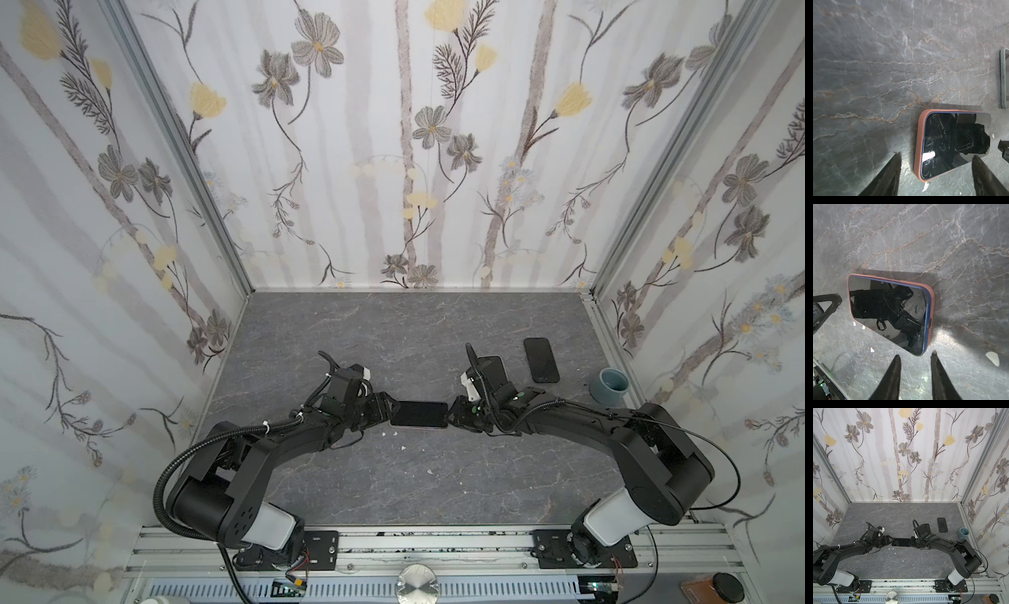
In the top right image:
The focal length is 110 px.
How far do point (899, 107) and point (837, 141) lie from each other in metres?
0.052

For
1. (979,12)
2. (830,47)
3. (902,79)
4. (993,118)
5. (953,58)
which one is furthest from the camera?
(993,118)

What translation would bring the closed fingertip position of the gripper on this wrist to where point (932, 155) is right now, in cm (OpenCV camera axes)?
(0.4, 1.2, 3.2)

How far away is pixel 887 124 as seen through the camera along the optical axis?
0.376 ft

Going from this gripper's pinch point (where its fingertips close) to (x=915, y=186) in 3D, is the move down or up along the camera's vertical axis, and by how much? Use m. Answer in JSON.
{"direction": "down", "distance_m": 0.045}

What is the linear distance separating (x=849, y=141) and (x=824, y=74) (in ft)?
0.164

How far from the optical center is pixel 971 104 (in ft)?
0.586

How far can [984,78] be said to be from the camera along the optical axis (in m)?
0.199

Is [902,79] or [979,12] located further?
[979,12]

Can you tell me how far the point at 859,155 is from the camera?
104mm

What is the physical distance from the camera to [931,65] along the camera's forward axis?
13.8 centimetres

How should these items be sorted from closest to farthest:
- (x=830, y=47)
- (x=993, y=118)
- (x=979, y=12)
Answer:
(x=830, y=47), (x=979, y=12), (x=993, y=118)

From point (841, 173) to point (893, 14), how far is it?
137 mm

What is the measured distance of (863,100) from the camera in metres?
0.106

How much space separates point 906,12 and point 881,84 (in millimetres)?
79

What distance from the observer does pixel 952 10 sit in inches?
6.13

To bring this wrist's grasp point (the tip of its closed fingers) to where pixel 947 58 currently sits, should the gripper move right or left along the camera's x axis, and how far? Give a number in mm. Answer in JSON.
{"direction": "right", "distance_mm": 32}

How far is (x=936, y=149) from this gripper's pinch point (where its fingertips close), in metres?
0.036

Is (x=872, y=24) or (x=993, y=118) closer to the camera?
(x=872, y=24)

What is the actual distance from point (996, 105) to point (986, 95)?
0.057 meters

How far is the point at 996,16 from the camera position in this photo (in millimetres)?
229

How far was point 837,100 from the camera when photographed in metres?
0.098

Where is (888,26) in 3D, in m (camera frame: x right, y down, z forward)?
(-0.020, -0.065, 0.114)

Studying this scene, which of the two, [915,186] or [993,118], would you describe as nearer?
[915,186]

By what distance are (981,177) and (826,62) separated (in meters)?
0.133

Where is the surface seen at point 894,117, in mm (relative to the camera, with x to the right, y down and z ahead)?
(-15, 18, 117)

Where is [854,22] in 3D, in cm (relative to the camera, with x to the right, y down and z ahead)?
(-4.4, -5.8, 10.3)
